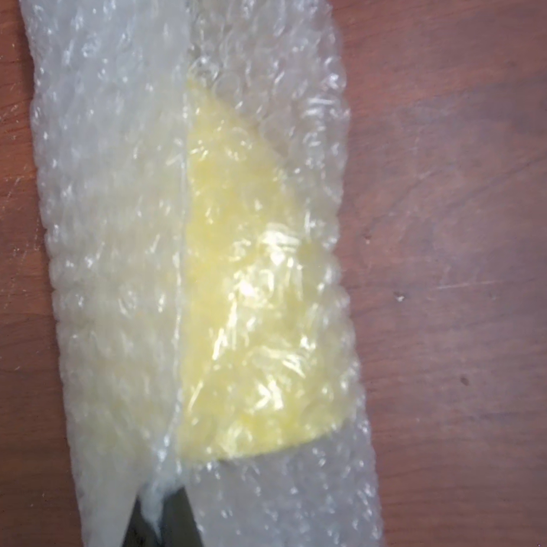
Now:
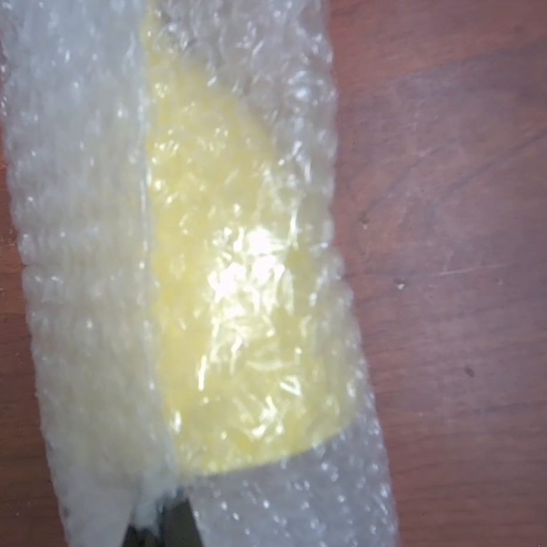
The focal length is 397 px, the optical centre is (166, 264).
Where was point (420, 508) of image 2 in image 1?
[416, 510]
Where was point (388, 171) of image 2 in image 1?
[389, 191]
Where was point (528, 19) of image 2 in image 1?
[521, 55]
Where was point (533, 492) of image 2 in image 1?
[524, 498]
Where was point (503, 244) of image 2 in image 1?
[497, 262]
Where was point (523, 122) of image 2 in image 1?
[515, 149]
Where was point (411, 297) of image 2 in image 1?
[410, 309]
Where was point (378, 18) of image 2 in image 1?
[382, 50]
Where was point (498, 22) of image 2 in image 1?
[493, 58]
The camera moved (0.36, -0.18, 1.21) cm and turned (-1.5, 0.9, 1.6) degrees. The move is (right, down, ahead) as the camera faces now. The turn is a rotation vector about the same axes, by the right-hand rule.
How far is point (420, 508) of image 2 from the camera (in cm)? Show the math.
In image 1: (416, 510)
Lens distortion: small, but non-square pixels can throw off triangulation
Depth by eye ~ 15.0 cm
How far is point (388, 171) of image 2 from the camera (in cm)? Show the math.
In image 1: (389, 191)
Lens distortion: small
With the camera's turn undone = (389, 191) rotated by (1.5, -0.9, -1.6) degrees = (380, 175)
Shift in x = 380 - 388 = -8 px, too small to triangulate
Depth by eye ~ 15.0 cm
